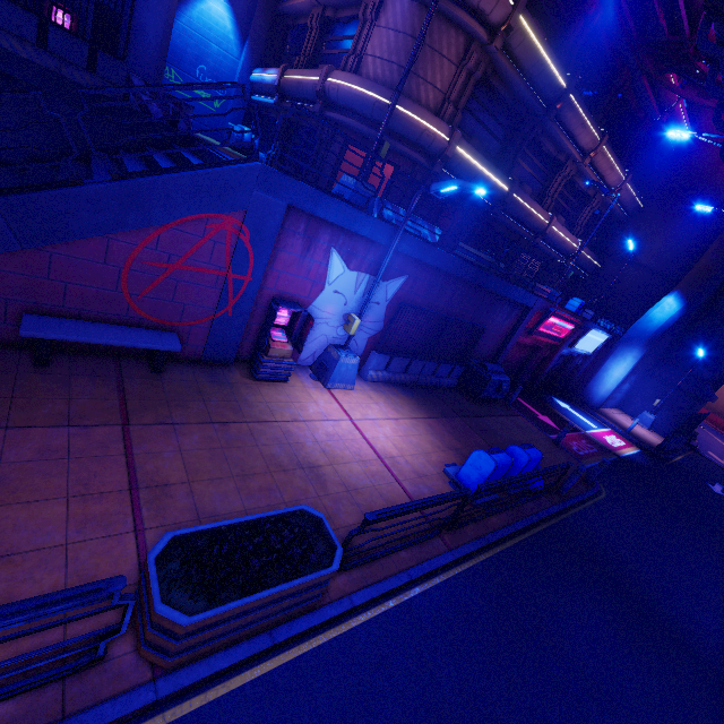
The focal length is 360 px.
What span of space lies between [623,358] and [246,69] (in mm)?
28389

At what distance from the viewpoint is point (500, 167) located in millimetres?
18328

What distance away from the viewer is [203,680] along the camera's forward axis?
3.80m

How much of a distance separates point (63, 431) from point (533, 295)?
51.5 feet

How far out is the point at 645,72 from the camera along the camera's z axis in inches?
769

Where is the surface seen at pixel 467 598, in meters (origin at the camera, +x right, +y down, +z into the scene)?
(1.85, 4.16, 6.35)

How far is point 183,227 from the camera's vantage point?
7.04m

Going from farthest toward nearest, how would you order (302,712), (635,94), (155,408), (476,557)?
(635,94), (476,557), (155,408), (302,712)

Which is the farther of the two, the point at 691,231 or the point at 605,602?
the point at 691,231

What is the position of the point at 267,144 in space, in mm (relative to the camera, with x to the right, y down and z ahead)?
(-5716, -13178, 21906)

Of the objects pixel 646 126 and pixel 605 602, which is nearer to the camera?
pixel 605 602

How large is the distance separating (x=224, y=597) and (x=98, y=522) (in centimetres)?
219

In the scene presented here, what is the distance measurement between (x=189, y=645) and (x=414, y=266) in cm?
1004

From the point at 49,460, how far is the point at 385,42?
17.7 m

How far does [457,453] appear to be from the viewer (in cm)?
1038

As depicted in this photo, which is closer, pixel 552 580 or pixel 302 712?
pixel 302 712

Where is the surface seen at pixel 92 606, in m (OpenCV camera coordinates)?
(-2.89, 2.62, 3.88)

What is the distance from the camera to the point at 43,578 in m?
3.90

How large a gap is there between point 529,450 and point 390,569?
5.61 metres

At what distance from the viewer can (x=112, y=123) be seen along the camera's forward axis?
10.4 meters

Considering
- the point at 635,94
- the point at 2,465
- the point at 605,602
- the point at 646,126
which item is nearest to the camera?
the point at 2,465

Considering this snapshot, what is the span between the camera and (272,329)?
924 centimetres

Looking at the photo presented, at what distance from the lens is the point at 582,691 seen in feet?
18.9
